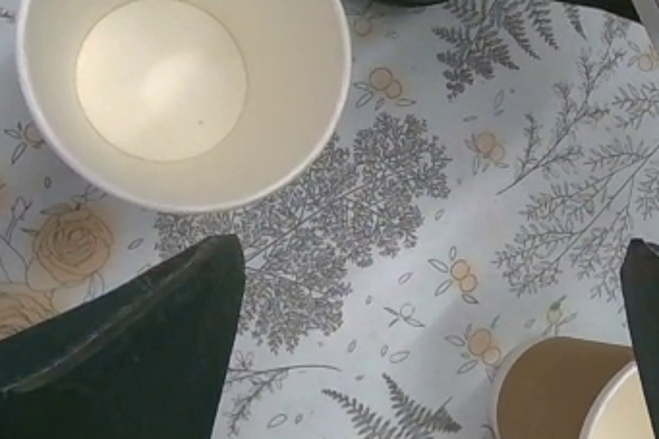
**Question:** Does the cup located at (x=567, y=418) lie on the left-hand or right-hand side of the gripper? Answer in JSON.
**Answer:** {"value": "right"}

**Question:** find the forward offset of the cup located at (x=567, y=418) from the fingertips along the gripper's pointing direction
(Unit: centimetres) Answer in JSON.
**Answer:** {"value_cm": 3.1}

